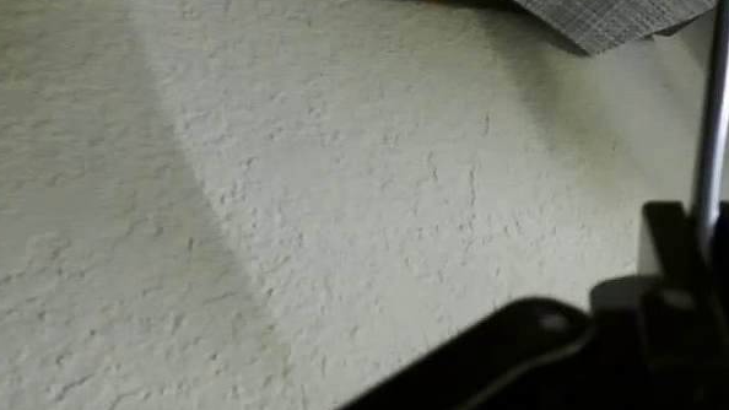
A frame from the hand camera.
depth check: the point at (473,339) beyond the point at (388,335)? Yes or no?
No.
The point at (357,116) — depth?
0.370 m.
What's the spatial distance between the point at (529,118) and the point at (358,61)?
0.114 m.
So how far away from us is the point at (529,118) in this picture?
0.458 m.
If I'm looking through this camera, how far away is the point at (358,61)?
0.386 m.
